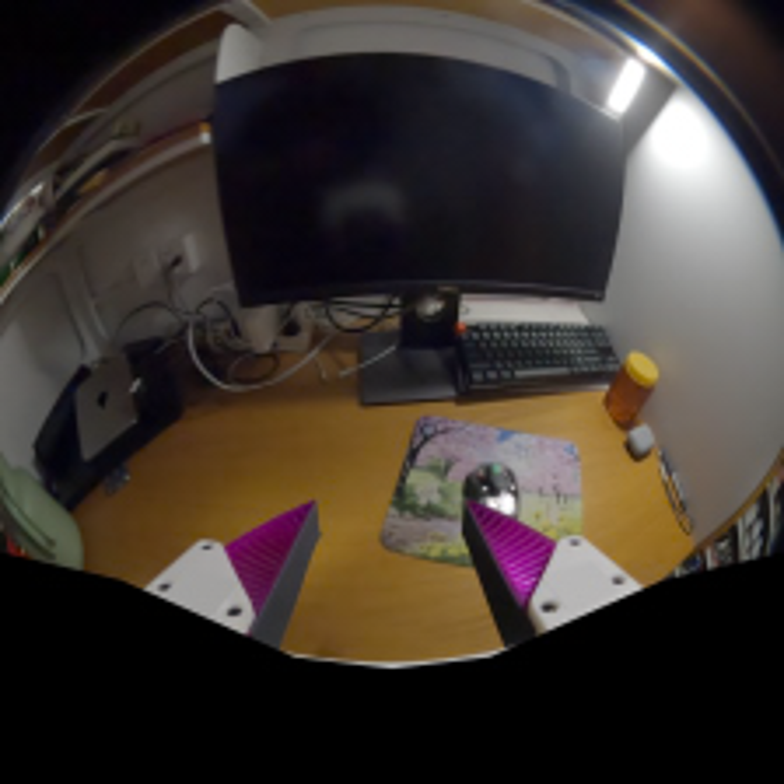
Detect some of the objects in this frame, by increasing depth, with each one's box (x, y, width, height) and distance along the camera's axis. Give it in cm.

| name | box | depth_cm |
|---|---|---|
| computer mouse | [462, 462, 56, 56] | 34.4 |
| floral mouse pad | [382, 416, 199, 148] | 38.4 |
| small white case | [626, 427, 28, 31] | 38.7 |
| orange pill bottle | [606, 350, 52, 77] | 39.2 |
| white power outlet | [158, 234, 45, 42] | 46.9 |
| black keyboard | [458, 322, 162, 74] | 48.3 |
| white power outlet | [276, 304, 39, 50] | 56.9 |

